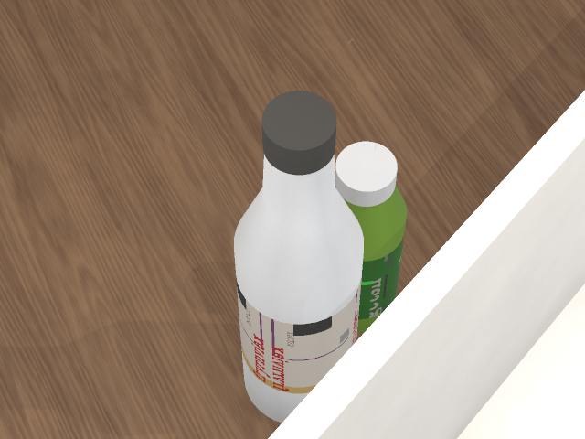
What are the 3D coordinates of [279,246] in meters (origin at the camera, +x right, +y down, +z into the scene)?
(-0.006, 0.012, 0.562)

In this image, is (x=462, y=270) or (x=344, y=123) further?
(x=344, y=123)

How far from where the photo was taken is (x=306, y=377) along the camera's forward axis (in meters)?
0.65

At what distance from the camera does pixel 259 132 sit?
0.80m

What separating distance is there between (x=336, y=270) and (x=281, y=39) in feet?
0.99

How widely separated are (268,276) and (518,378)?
197mm

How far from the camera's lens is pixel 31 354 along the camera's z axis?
2.354ft

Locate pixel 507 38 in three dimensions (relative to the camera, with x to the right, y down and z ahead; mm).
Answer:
(140, -118, 841)

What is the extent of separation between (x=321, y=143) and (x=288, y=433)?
0.393 ft

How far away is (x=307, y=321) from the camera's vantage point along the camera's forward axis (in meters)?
0.60

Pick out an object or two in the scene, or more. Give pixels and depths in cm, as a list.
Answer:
- bottle [296,259]: 56.4 cm

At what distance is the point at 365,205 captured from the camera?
62.9cm

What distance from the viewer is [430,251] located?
2.471 ft

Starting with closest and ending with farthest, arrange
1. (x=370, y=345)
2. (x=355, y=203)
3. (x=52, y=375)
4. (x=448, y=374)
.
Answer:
(x=370, y=345) < (x=448, y=374) < (x=355, y=203) < (x=52, y=375)

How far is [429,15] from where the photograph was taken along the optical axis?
852 mm

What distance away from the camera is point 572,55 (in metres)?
0.83

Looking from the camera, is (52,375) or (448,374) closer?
(448,374)

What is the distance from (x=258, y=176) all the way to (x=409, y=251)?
4.09 inches
